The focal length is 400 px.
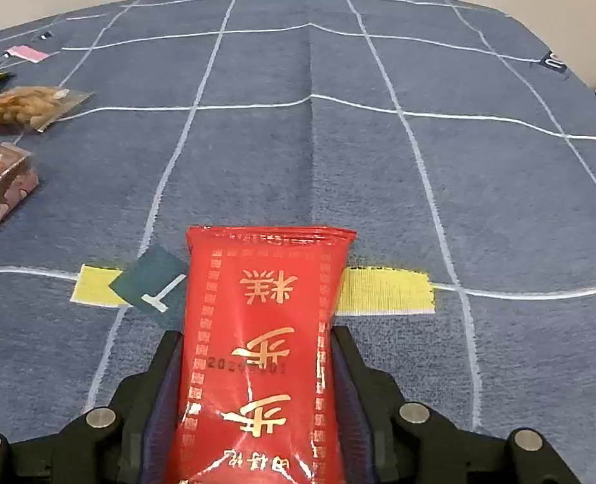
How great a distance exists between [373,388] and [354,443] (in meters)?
0.014

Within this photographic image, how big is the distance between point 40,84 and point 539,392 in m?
0.383

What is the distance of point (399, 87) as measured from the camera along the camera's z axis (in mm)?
245

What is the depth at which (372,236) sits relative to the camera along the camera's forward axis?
0.529 feet

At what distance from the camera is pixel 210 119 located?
21.5 cm

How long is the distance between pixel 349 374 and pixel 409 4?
0.420m

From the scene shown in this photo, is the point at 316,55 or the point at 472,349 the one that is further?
the point at 316,55

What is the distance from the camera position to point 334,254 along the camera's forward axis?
0.434ft

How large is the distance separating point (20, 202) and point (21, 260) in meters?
0.044

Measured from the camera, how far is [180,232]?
0.527 feet

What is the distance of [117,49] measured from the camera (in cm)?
29.4

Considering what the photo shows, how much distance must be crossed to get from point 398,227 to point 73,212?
0.489 feet

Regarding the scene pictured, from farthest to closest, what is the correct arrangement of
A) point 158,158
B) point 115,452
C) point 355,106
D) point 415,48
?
point 415,48
point 355,106
point 158,158
point 115,452

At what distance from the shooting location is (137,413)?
0.250 feet

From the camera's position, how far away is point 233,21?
12.70 inches

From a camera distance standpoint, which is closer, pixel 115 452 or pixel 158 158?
pixel 115 452

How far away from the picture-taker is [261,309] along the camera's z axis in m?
0.118

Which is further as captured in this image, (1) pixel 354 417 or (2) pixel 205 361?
(2) pixel 205 361

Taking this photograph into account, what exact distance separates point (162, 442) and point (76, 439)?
0.91 inches

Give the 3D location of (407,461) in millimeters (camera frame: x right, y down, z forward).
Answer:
(23, 44, 69)

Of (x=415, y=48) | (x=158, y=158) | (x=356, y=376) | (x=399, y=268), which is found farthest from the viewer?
(x=415, y=48)

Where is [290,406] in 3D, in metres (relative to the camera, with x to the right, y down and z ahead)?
(-0.001, 0.044, 0.101)

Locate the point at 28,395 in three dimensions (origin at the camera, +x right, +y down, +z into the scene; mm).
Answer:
(-94, 55, 109)
